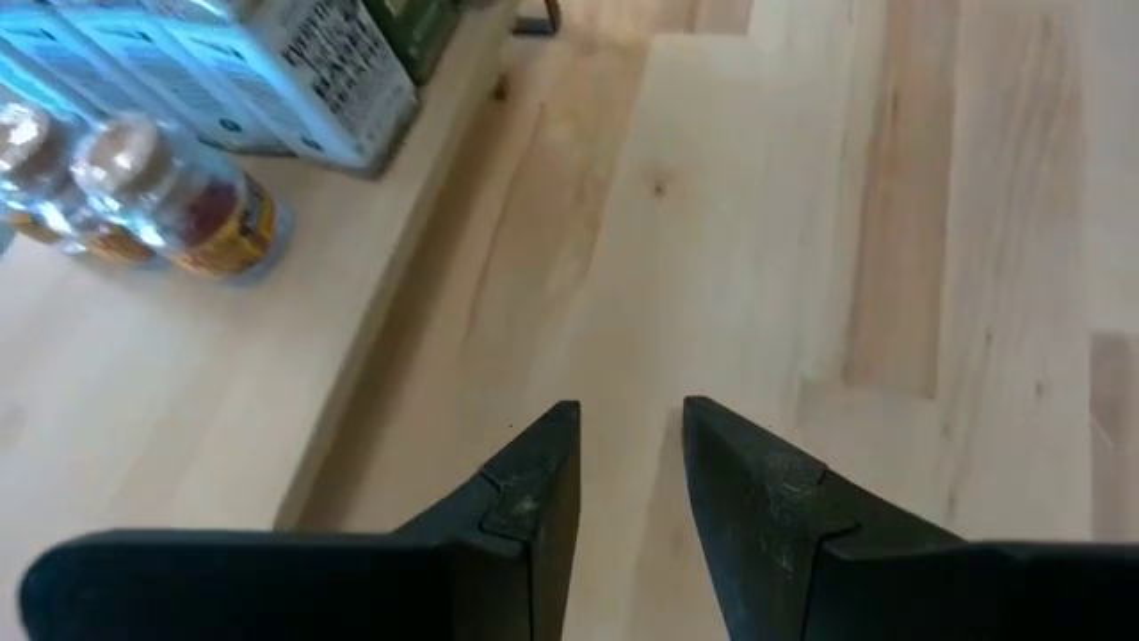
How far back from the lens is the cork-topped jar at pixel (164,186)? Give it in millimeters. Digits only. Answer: 181
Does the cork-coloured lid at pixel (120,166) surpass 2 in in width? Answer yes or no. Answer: No
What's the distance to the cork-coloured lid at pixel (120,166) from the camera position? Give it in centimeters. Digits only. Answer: 17.3
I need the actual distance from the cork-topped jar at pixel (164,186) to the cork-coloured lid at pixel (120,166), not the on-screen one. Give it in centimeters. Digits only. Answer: 1.2
